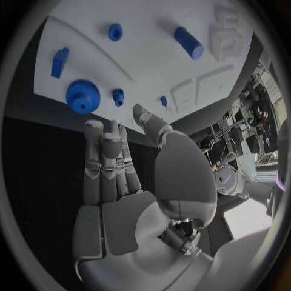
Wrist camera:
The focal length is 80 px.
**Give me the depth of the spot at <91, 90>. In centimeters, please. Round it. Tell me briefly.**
That's 10 cm.

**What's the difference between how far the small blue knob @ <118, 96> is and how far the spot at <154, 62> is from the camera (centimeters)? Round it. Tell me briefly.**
The gap is 3 cm.

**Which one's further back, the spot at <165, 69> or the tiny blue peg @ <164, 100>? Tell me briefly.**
It's the tiny blue peg @ <164, 100>.

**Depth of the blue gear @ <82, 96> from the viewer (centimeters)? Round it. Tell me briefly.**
10 cm, roughly.

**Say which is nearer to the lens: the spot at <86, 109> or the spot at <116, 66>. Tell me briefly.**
It looks like the spot at <116, 66> is nearer.

